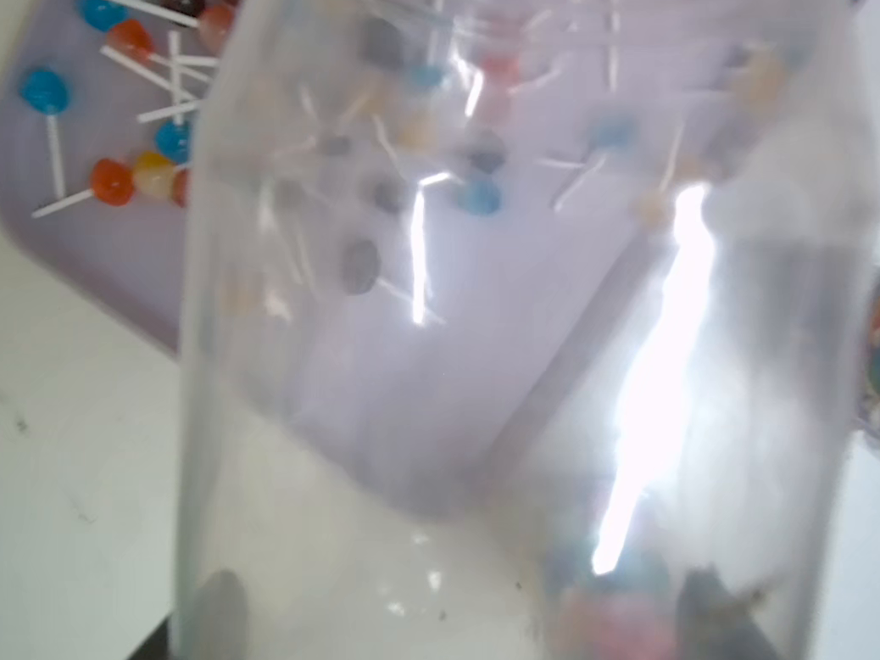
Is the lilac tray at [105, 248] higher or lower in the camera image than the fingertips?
In the camera image, the lilac tray at [105, 248] appears higher than the fingertips.

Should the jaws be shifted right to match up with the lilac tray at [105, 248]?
no

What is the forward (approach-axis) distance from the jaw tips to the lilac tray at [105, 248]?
13.6 centimeters in the pointing direction.

